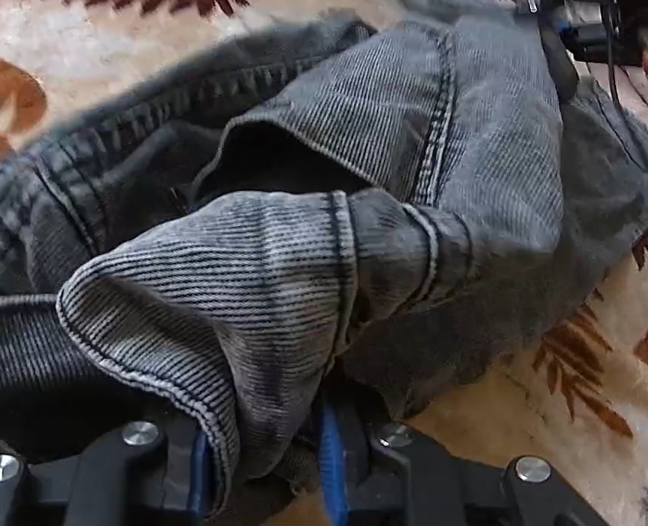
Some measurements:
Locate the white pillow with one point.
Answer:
white pillow not found
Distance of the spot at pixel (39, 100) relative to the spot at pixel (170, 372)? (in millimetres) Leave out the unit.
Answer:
178
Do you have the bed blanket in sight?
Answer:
yes
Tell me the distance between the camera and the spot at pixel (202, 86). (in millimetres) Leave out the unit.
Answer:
173
